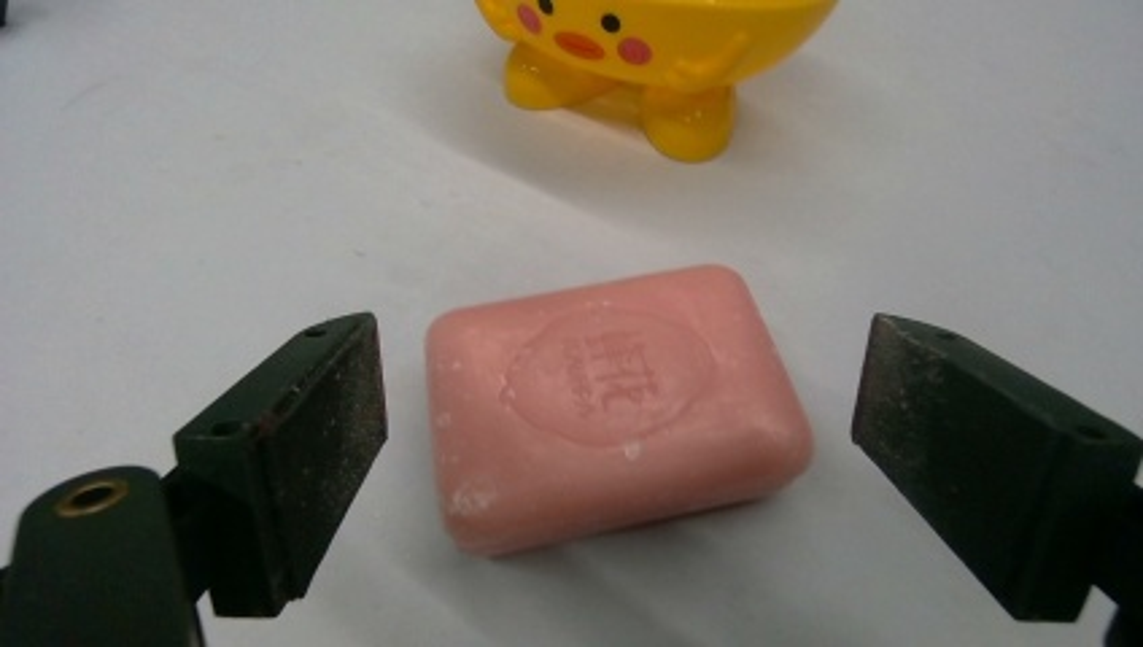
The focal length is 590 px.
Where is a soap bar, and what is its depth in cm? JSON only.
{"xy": [615, 416], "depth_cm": 11.8}
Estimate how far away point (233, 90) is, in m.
0.23
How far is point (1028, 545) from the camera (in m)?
0.07
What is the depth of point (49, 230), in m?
0.19
